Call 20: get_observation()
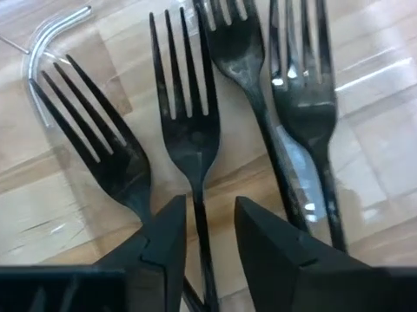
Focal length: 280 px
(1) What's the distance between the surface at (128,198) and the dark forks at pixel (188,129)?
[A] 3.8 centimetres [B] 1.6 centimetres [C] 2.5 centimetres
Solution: A
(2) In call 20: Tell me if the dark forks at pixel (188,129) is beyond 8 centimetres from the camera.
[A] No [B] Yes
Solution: B
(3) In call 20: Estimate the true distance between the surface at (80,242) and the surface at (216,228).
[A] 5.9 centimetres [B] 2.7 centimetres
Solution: A
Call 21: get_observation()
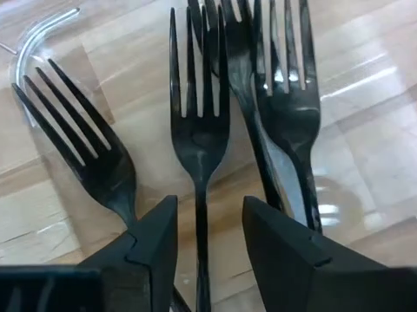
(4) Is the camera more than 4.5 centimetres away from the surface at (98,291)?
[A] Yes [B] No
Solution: B
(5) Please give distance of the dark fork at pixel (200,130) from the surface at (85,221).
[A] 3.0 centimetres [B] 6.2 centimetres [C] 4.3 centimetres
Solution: B
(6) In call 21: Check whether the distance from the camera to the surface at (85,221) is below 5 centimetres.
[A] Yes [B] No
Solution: B
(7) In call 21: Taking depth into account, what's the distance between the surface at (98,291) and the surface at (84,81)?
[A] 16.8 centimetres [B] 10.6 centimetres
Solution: B
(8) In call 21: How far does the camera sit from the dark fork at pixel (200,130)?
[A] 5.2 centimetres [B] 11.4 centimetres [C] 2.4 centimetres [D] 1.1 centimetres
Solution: B
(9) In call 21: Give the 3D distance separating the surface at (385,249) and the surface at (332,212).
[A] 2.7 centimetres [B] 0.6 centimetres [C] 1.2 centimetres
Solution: A
